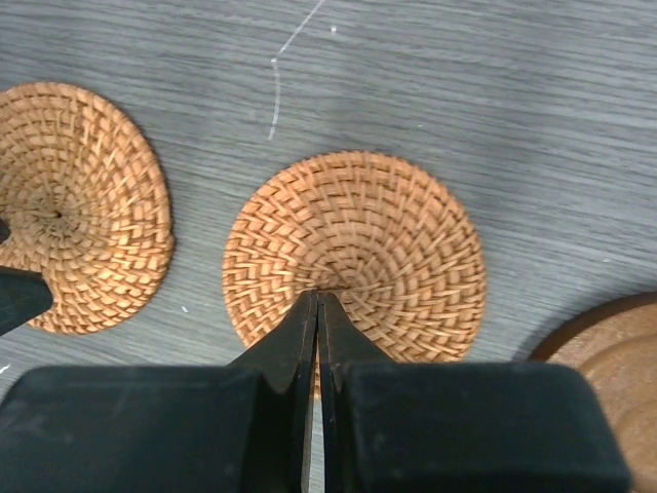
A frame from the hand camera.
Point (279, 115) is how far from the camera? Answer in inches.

approx. 5.9 in

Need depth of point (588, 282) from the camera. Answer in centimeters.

approx. 14.0 cm

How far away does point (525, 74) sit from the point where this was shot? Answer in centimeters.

approx. 13.2 cm

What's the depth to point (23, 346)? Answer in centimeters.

approx. 18.9 cm

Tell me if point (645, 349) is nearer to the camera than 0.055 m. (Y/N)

N

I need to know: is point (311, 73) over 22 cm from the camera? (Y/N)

N

